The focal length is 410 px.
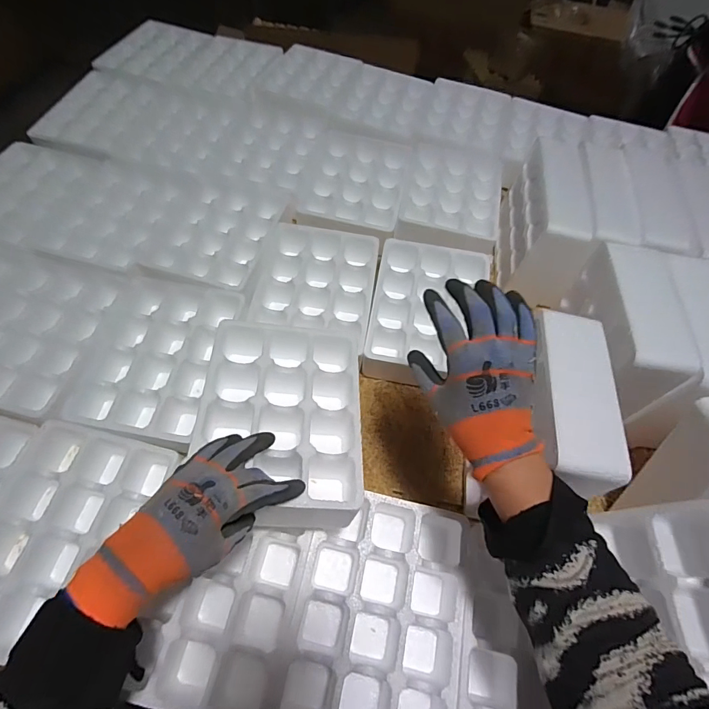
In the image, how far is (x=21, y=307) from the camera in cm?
61.7

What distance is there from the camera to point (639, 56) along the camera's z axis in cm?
166.7

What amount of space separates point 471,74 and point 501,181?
4.159ft

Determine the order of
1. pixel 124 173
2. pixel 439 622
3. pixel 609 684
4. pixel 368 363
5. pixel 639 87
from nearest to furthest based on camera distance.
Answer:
1. pixel 609 684
2. pixel 439 622
3. pixel 368 363
4. pixel 124 173
5. pixel 639 87

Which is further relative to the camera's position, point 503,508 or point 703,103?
point 703,103

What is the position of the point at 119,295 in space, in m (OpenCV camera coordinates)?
(-0.365, -0.092, 0.641)

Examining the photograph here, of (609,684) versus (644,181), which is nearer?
(609,684)

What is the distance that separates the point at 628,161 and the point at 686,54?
61.8 centimetres

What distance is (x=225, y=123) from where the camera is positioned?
874mm

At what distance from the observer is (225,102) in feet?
2.96

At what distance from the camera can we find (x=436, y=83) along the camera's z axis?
97.9cm

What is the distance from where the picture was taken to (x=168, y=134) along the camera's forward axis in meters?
0.84

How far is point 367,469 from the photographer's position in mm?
598

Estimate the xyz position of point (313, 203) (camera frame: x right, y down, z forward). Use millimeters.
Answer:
(-78, -284, 777)

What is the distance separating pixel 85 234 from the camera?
697 mm

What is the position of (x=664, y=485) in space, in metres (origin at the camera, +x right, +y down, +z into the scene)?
(0.366, 0.155, 0.489)

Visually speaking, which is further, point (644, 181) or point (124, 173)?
point (124, 173)

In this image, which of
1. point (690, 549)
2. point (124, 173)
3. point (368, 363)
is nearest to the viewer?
point (690, 549)

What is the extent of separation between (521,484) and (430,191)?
624 millimetres

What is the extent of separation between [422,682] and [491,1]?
213.6 centimetres

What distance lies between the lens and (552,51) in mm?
1628

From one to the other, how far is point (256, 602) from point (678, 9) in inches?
92.24

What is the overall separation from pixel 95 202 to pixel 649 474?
94.2cm
